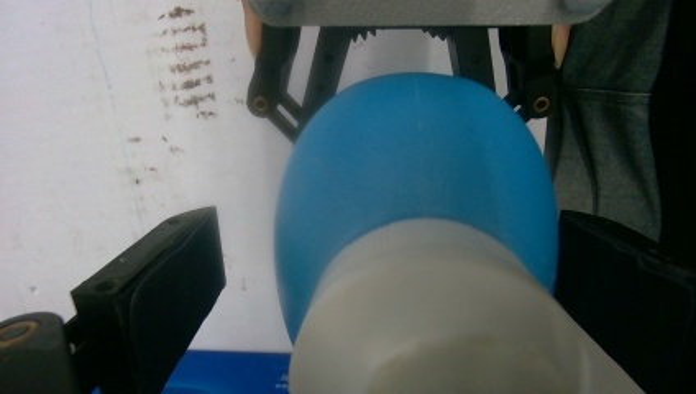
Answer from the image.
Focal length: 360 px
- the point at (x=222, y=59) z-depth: 24 cm
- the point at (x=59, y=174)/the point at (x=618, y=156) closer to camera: the point at (x=59, y=174)
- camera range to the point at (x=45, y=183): 28 cm
